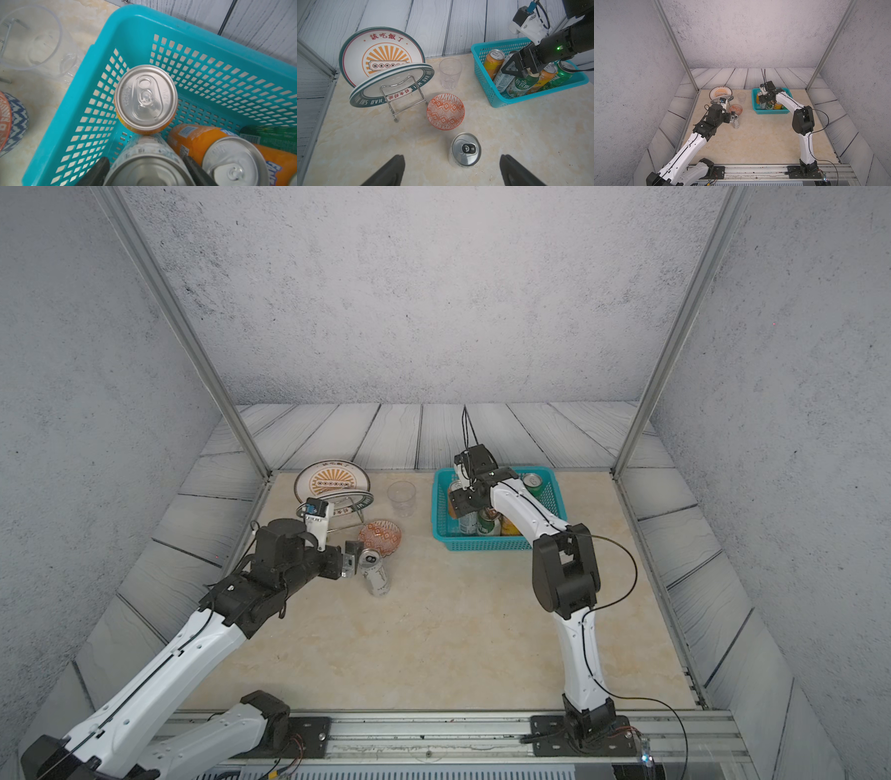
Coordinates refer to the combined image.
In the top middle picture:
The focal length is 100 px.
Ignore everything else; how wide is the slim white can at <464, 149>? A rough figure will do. 5 centimetres
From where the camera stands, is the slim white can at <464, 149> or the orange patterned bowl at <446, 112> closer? The slim white can
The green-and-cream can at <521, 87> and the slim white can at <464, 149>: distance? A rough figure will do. 30 centimetres
